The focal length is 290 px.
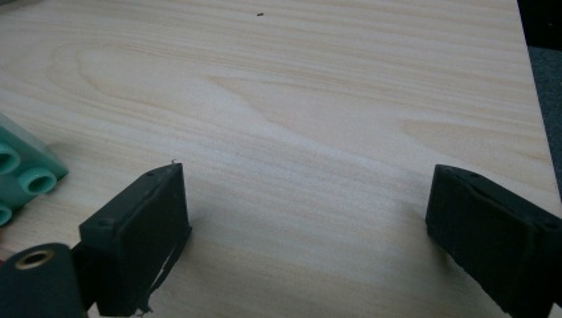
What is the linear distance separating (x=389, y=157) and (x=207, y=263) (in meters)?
0.077

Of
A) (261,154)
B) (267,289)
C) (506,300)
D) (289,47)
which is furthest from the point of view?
(289,47)

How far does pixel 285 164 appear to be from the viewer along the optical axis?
0.366ft

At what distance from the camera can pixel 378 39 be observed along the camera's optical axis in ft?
0.478

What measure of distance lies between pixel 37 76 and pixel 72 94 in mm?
23

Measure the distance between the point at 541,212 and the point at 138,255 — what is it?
0.087 metres

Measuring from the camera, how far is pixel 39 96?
0.426 feet

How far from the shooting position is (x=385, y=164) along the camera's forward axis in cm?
11.1

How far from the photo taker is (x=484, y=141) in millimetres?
116

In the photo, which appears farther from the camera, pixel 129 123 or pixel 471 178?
pixel 129 123

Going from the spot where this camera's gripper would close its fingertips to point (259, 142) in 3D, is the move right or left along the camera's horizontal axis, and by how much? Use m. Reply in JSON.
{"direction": "left", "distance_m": 0.017}

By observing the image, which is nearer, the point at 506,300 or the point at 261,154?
the point at 506,300

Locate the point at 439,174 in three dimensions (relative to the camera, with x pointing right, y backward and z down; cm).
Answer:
(4.5, -8.2, 0.4)

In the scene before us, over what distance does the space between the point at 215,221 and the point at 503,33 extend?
16.8 centimetres

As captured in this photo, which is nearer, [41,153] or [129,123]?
[41,153]

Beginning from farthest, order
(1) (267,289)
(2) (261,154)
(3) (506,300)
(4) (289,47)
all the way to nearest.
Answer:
(4) (289,47) → (2) (261,154) → (1) (267,289) → (3) (506,300)

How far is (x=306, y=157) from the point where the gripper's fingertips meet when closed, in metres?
0.007

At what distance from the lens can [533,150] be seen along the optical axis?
0.373 feet

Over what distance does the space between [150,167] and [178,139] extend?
1.5cm

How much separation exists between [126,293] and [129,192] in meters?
0.021

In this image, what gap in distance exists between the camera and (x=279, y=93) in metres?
0.129

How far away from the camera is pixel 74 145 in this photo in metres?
0.117

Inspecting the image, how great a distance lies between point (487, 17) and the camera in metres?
0.153

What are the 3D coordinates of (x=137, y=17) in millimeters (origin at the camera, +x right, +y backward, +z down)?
(-78, -155, -77)

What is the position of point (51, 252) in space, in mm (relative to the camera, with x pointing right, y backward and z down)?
(-41, -51, 17)

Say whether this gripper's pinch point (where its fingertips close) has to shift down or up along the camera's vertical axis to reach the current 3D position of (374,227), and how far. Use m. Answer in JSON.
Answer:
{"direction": "down", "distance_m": 0.017}

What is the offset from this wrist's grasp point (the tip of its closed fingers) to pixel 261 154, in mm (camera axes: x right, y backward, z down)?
(-16, -2, -8)
